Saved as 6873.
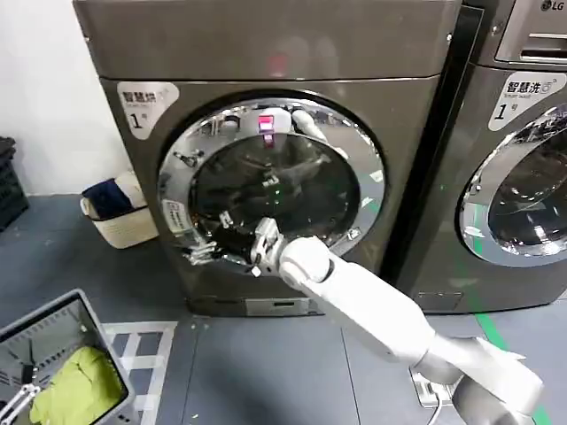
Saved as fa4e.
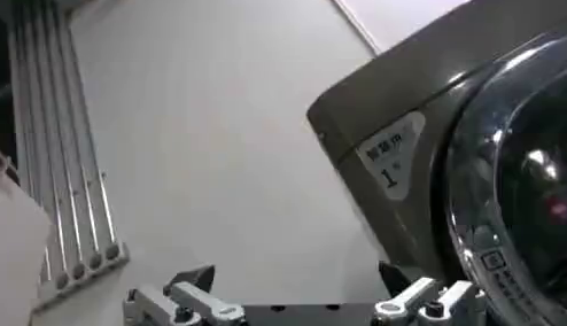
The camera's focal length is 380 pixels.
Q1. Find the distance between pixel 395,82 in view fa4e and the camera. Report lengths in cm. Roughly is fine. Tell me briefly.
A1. About 68 cm.

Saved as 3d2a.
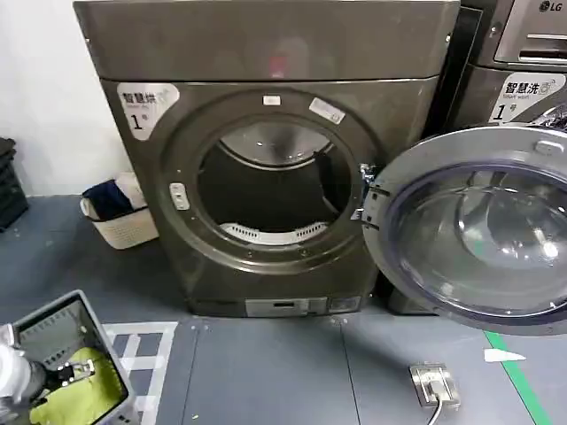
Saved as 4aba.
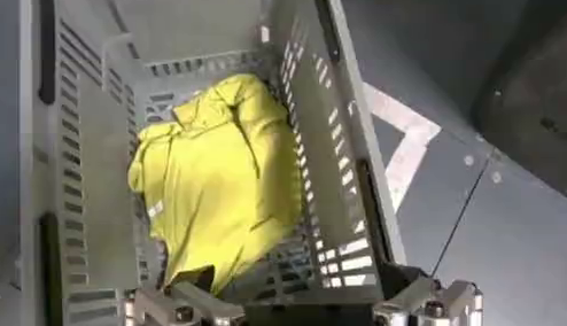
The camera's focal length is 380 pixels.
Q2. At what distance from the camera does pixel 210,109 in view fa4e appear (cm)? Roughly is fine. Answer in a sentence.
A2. Its depth is about 171 cm.

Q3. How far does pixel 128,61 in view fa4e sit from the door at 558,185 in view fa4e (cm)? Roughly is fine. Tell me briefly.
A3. Around 204 cm.

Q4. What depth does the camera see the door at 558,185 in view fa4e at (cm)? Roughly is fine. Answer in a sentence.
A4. Its depth is about 56 cm.

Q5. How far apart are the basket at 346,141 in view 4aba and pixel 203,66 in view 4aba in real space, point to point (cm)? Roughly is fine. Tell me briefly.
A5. 31 cm or so.

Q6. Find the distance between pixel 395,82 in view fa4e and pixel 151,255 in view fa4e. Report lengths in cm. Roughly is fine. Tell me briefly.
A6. ~121 cm

